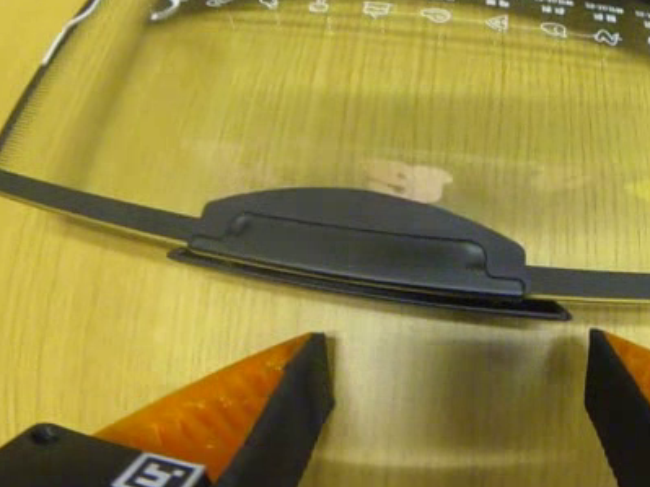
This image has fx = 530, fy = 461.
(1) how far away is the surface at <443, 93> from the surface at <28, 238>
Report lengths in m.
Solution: 0.181 m
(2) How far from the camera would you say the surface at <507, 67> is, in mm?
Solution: 178 mm
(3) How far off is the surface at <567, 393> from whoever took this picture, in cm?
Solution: 14.9 cm
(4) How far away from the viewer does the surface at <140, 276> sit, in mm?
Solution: 180 mm
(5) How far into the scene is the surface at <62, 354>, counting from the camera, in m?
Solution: 0.178 m
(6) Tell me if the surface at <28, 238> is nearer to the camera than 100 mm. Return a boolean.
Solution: false
